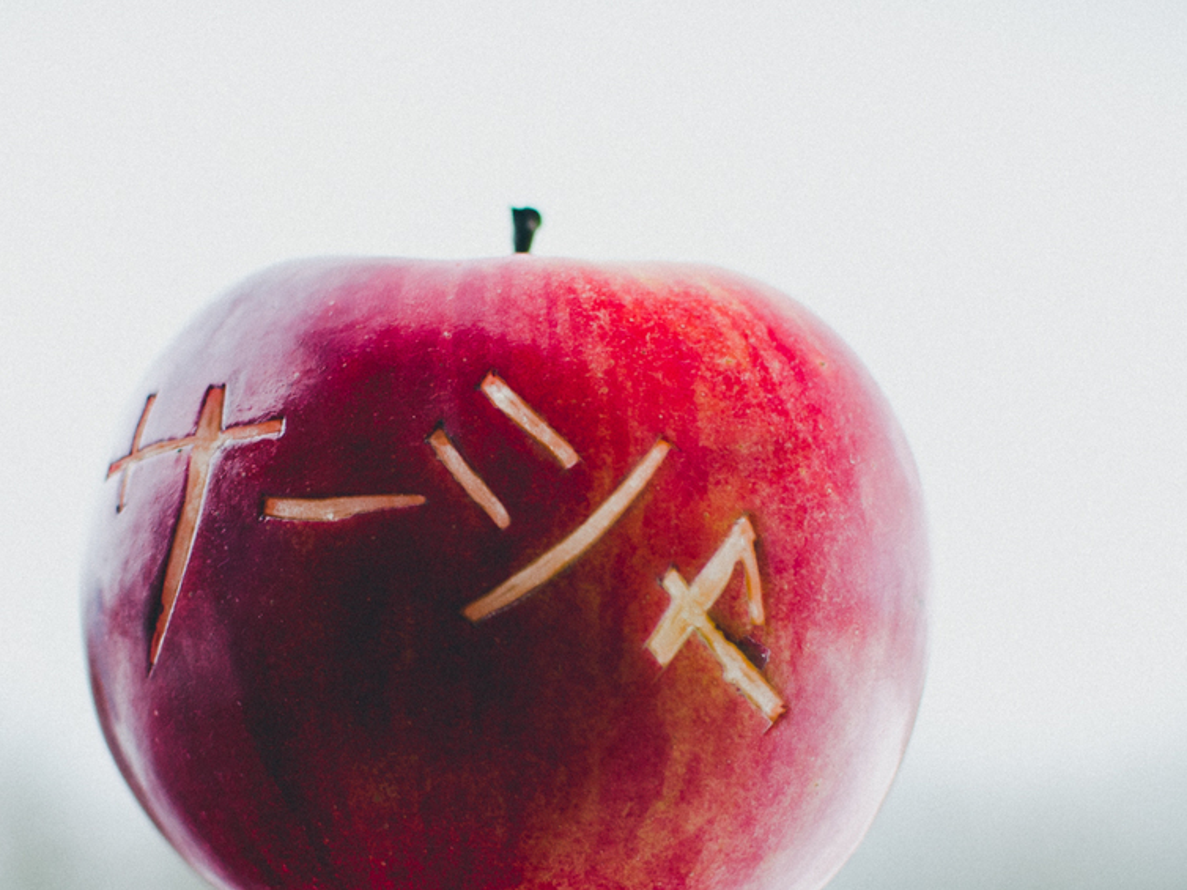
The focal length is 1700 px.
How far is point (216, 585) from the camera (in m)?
0.16
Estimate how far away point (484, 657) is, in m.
0.15
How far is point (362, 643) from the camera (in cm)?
15.2
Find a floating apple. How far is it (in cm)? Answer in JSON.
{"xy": [507, 602], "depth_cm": 15.0}
